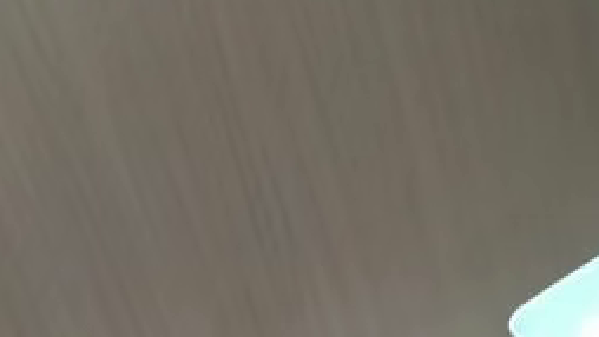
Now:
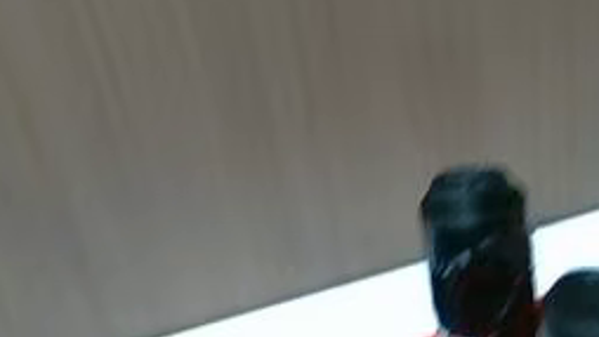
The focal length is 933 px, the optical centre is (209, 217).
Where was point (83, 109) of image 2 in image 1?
out of view
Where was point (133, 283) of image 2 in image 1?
out of view
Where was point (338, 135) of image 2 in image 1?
out of view
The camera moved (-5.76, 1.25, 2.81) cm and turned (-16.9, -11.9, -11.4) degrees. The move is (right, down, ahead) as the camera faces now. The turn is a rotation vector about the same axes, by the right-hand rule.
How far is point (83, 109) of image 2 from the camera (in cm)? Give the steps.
Match in image 1: out of view, so can't triangulate
Depth ≈ 52.1 cm
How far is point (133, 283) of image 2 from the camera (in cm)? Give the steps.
Match in image 1: out of view, so can't triangulate
Depth ≈ 58.0 cm
